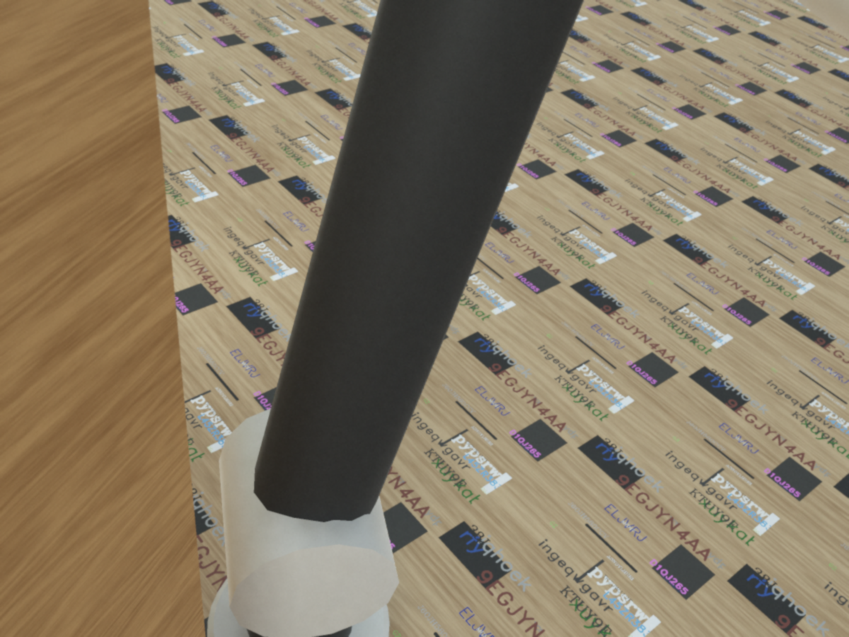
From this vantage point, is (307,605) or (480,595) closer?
(307,605)

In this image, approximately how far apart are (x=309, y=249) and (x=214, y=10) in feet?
1.984

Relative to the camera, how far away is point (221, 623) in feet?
1.844

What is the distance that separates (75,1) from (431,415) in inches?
24.51

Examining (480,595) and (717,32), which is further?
(717,32)

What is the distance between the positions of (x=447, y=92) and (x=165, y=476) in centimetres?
15.7

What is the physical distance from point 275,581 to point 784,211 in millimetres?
870

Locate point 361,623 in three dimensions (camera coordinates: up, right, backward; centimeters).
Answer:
(-19.9, -4.1, -57.3)

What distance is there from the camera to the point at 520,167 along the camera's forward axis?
109.5 cm

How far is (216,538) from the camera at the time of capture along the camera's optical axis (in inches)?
25.51

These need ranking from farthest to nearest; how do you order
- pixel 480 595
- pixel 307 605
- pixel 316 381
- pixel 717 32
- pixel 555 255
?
pixel 717 32, pixel 555 255, pixel 480 595, pixel 307 605, pixel 316 381

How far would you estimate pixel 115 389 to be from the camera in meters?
0.225

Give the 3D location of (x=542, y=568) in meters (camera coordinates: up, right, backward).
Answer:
(-0.189, 0.089, -0.662)

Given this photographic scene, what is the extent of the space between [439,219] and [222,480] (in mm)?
249

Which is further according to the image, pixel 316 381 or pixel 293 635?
pixel 293 635

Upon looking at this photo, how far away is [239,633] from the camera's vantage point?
0.559 m

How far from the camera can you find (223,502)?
19.54 inches

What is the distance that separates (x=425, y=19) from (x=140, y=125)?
12.8 cm

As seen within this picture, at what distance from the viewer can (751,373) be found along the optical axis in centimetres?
85.7

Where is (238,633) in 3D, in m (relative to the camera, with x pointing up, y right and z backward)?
(-0.200, -0.119, -0.559)

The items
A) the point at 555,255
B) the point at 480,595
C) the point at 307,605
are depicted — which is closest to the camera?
the point at 307,605

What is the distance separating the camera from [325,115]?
113.4 cm

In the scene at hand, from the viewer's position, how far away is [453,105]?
0.304 m
